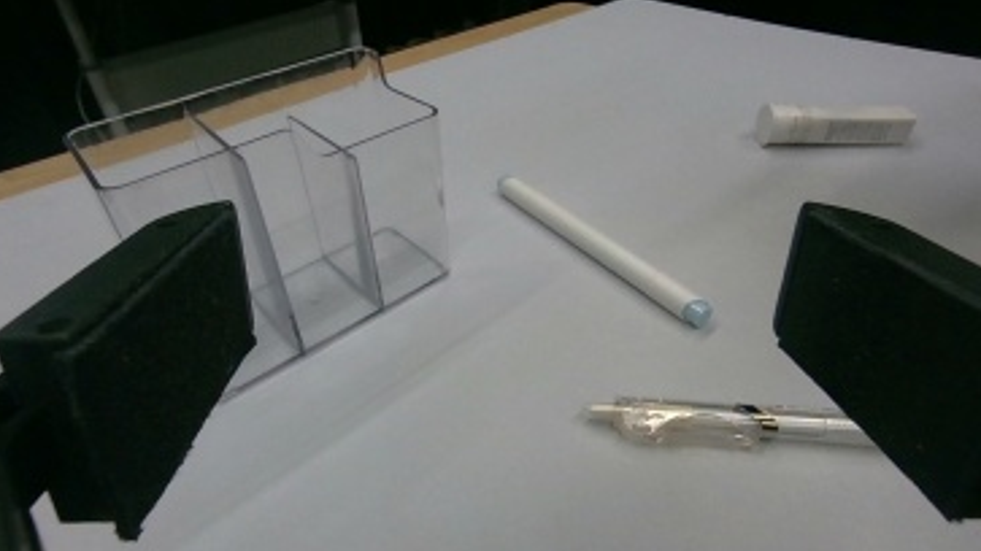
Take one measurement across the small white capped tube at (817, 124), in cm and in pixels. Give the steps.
Real size: about 9.5 cm
Edges: (755, 124), (914, 124)
Size in pixels = 914 - 755 = 159 px
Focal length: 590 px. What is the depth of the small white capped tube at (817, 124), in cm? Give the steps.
Depth = focal length * real size / size in pixels = 590 * 9.5 / 159 = 35.3 cm
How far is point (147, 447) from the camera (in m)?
0.068
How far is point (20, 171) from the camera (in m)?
0.457
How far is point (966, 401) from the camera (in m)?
0.062
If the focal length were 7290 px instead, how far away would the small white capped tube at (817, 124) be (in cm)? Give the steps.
Depth = focal length * real size / size in pixels = 7290 * 9.5 / 159 = 435.6 cm
